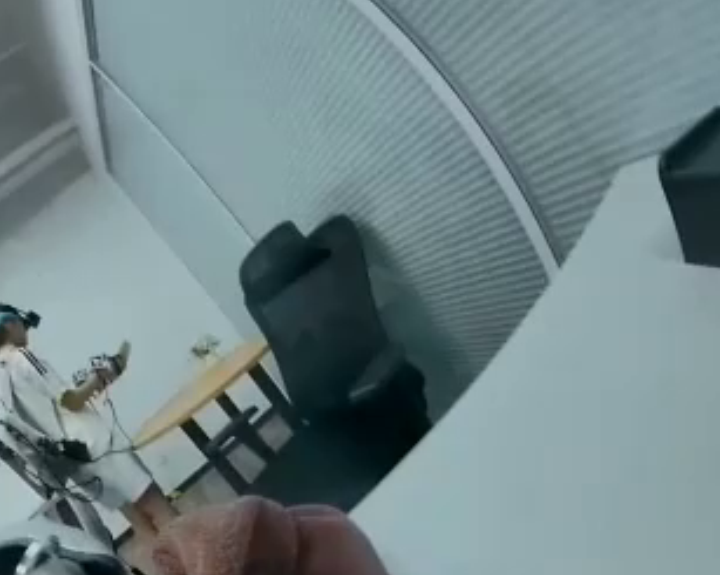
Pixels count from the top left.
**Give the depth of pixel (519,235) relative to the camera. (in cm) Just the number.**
86.7

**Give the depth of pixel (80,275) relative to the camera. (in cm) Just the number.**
218.8

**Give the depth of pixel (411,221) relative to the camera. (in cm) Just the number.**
106.0

